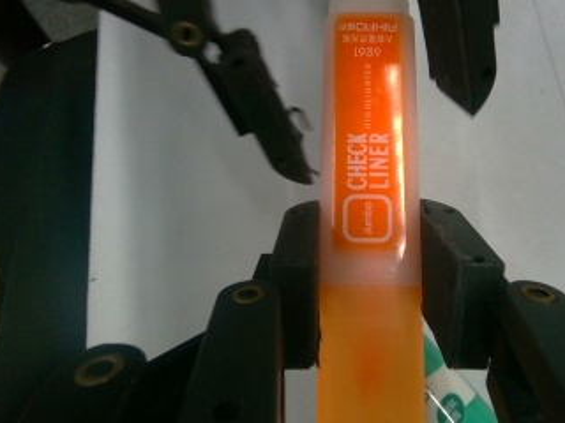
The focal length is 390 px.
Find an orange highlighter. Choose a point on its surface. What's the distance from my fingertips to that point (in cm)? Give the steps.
Where the fingertips would meet: pixel (365, 233), depth ≈ 11.2 cm
Orange highlighter: pixel (369, 374), depth ≈ 7.6 cm
Ahead = object depth - fingertip depth = 7.6 - 11.2 = -3.6 cm
Right of the fingertips ≈ -0.2 cm
Down from the fingertips ≈ 2.6 cm
Straight-line distance = √(ahead² + right² + down²) = √((-3.6)² + (-0.2)² + 2.6²) = 4.4 cm
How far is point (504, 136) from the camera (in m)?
0.157
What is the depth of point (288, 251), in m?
0.072
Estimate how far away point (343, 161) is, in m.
0.081
